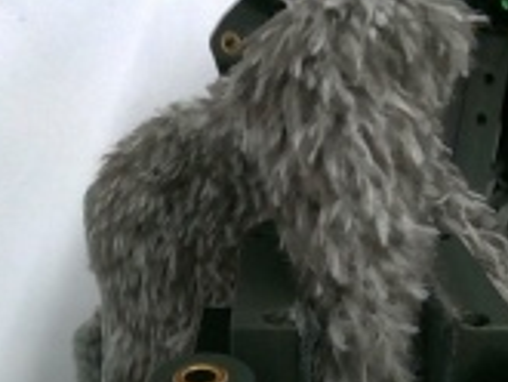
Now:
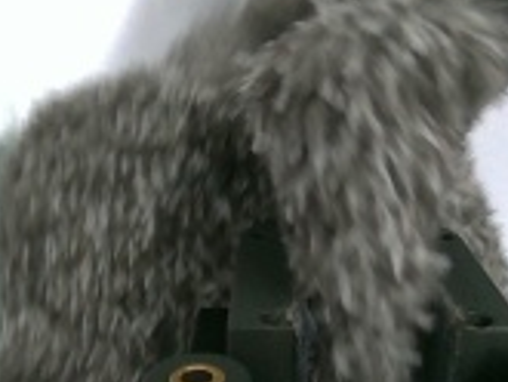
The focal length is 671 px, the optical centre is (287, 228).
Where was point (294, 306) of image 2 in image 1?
on the gripper
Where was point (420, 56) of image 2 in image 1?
moved
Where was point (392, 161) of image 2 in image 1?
moved
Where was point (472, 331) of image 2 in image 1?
on the gripper
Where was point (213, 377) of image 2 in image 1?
on the gripper
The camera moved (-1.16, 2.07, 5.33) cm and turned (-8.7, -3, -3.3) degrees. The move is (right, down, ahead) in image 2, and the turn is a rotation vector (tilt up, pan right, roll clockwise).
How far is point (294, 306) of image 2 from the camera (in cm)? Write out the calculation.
Match in image 1: it moves with the camera, so can't triangulate
Depth by eye ~ 8.4 cm
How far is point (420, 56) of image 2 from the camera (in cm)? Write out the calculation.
Match in image 1: it moved, so can't triangulate
Depth by eye ~ 8.9 cm
